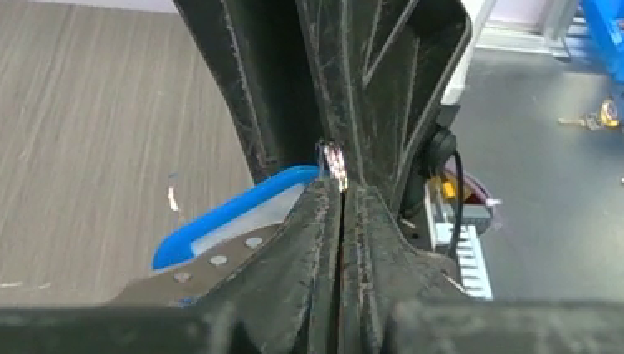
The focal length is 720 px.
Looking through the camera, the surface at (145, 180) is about six hundred seventy-one millimetres away.
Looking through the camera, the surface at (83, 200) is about six hundred forty-seven millimetres away.
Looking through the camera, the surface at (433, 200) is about six hundred ninety-five millimetres away.
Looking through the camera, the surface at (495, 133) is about seven hundred seventy-one millimetres away.
